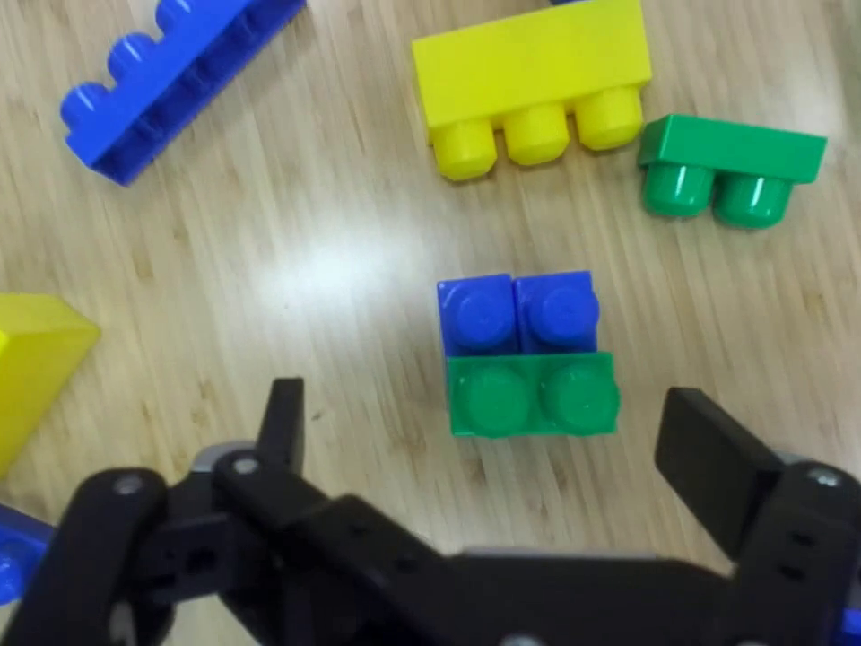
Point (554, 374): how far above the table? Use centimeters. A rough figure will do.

~7 centimetres

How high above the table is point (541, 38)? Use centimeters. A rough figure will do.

~3 centimetres

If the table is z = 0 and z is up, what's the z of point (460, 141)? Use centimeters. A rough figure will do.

~3 centimetres

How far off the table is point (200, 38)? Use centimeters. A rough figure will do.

~4 centimetres

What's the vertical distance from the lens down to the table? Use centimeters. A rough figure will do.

~32 centimetres

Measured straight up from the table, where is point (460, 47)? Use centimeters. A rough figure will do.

~3 centimetres

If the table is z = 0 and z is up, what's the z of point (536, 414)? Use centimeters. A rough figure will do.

~7 centimetres

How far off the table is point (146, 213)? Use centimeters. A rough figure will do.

~0 centimetres

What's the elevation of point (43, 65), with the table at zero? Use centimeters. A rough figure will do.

~0 centimetres

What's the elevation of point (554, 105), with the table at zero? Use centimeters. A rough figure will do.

~3 centimetres

